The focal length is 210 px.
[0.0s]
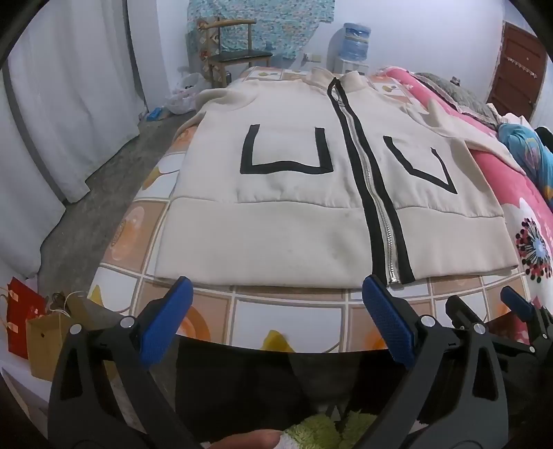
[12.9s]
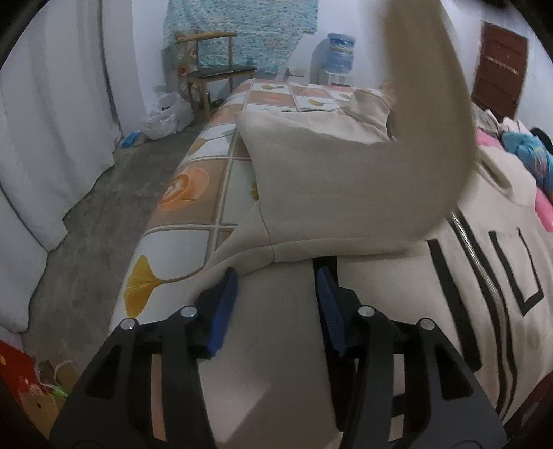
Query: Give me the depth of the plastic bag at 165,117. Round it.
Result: 123 cm
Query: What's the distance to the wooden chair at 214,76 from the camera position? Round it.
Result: 103 cm
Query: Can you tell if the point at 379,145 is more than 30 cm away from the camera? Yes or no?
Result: No
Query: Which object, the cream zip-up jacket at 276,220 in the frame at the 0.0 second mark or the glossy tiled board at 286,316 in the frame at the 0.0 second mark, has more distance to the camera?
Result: The cream zip-up jacket
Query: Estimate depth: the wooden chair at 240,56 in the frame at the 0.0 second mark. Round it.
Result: 114 cm
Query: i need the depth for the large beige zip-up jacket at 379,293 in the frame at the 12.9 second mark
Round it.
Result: 12 cm
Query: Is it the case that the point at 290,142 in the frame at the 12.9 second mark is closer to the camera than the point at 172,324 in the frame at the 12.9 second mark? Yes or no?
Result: No
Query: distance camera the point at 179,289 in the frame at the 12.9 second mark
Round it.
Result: 12 cm
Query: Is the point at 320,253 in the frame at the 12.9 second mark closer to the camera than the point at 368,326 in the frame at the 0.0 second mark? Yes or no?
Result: Yes
